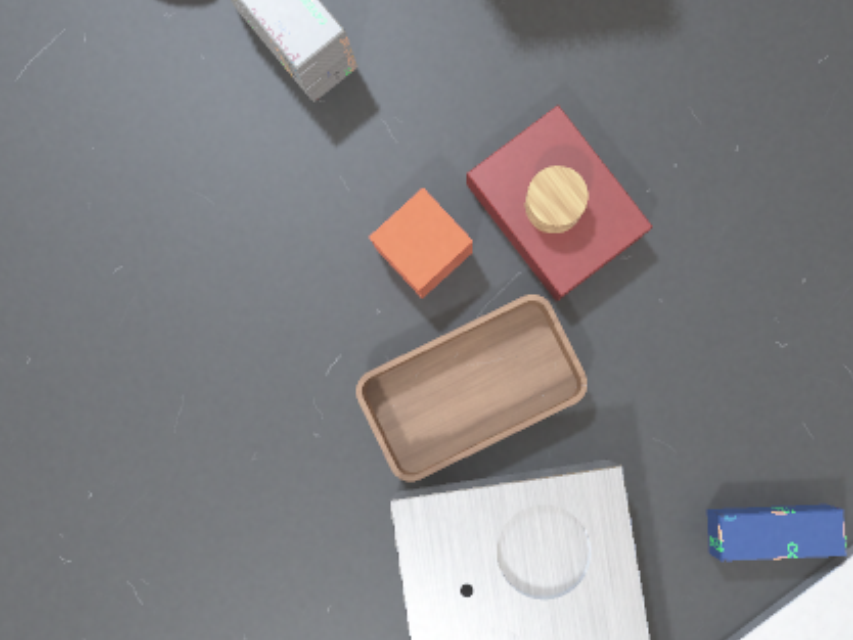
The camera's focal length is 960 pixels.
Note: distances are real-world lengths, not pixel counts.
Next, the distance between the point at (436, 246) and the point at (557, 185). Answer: 5.3 cm
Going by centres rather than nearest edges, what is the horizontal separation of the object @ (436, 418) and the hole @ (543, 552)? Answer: 6.9 cm
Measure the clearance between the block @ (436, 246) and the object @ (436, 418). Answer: 2.0 cm
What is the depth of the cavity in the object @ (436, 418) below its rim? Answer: 1.8 cm
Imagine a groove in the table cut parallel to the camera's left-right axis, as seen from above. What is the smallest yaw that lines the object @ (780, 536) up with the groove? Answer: 2°
